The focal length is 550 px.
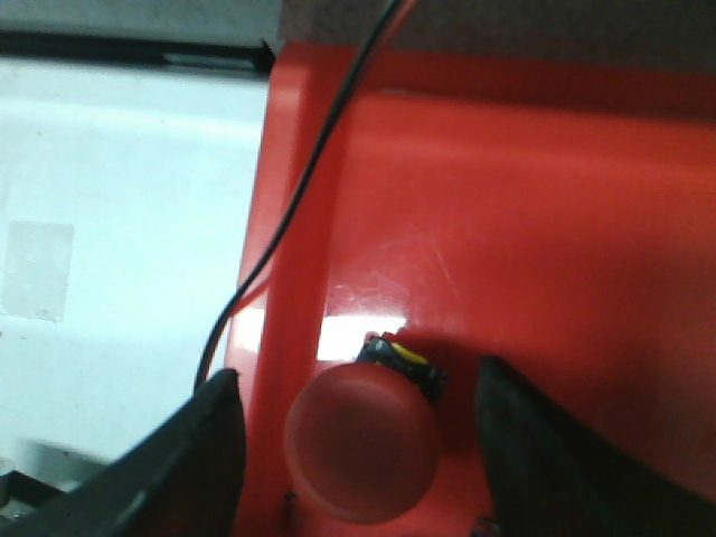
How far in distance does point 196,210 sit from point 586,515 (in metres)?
0.193

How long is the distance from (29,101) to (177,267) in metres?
0.102

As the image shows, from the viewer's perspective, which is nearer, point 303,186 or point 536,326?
point 303,186

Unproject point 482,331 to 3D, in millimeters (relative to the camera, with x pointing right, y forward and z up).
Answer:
(47, 202, -28)

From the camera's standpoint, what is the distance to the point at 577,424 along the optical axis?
3.42 inches

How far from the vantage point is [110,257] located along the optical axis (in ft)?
0.762

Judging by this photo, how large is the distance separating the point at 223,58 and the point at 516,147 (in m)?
0.123

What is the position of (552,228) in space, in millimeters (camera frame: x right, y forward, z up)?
(72, 202, 10)

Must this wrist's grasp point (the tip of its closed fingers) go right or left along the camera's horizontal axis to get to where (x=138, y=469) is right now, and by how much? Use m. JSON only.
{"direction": "left", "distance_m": 0.033}

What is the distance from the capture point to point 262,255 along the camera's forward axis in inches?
7.35

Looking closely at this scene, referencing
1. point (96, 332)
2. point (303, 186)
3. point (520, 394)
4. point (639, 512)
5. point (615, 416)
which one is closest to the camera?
point (639, 512)

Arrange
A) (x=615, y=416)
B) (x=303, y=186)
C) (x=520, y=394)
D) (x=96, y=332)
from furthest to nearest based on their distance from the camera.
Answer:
(x=96, y=332) → (x=615, y=416) → (x=303, y=186) → (x=520, y=394)

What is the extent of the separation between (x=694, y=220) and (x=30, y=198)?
0.862 ft

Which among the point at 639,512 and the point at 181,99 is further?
the point at 181,99

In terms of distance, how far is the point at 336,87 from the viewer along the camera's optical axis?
193 millimetres

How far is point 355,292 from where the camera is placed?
21.2 cm

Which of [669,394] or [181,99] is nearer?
[669,394]

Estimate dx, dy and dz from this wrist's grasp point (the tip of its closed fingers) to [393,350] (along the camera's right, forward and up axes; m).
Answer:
(0.009, 0.057, 0.002)

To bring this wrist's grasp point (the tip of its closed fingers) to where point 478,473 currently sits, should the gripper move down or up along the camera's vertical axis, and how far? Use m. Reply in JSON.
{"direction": "down", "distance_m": 0.046}

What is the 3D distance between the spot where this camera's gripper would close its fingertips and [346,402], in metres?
0.018

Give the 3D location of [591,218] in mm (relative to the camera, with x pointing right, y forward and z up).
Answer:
(85, 200, 13)

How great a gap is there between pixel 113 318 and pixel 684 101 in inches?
8.89

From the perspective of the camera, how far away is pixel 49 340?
0.233 m

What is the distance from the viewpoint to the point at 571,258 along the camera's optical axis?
0.655 feet

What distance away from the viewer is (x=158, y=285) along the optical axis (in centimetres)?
22.8

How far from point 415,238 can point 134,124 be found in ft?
0.421

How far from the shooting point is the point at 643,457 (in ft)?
0.626
